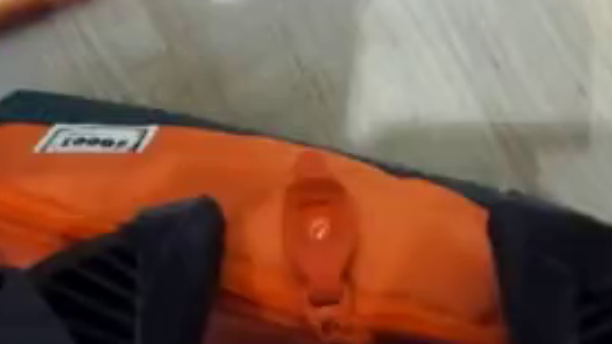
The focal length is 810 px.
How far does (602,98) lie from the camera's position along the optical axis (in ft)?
0.923

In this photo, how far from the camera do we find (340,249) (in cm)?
20.3

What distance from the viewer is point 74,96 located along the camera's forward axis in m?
0.310

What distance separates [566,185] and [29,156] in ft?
0.585

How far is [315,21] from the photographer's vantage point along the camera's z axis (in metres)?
0.295

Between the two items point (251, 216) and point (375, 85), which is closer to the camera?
point (251, 216)

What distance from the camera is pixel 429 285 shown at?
21.1 cm

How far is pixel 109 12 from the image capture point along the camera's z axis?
307 millimetres

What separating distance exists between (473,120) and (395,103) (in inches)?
1.13

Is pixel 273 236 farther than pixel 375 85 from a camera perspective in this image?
No

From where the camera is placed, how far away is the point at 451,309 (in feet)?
0.689

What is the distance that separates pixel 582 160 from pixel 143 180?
15.3 cm

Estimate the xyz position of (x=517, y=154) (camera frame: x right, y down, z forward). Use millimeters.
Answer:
(76, -6, 287)

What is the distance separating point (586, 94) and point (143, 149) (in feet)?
0.504

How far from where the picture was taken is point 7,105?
29.3 cm

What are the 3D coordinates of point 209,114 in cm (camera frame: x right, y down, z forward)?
(-3.6, -2.1, 30.3)

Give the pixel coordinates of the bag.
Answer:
(293,251)
